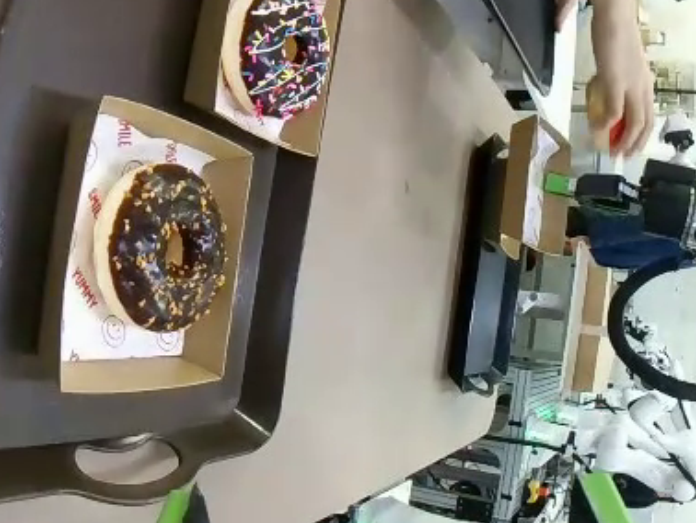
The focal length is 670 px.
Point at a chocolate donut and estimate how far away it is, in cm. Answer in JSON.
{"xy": [157, 229], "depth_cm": 33.0}
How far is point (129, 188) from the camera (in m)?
0.327
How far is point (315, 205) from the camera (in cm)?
57.6
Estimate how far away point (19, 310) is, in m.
0.298
